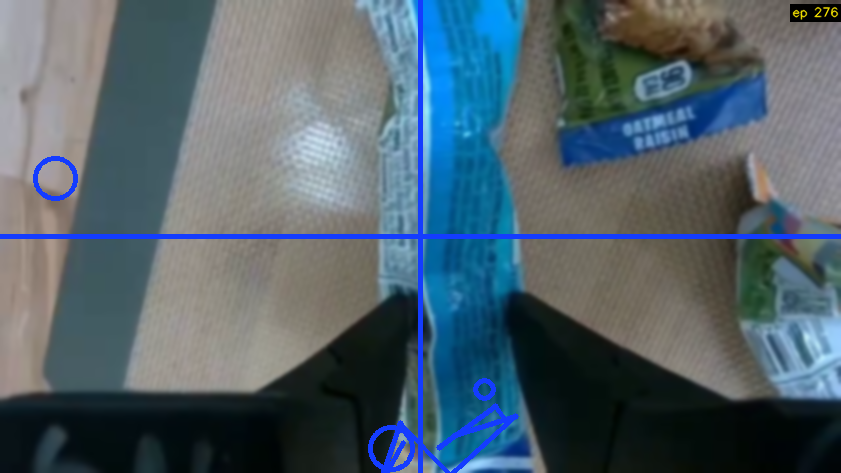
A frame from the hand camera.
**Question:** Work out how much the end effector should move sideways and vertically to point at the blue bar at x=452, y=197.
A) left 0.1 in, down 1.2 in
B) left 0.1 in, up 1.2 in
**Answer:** B) left 0.1 in, up 1.2 in

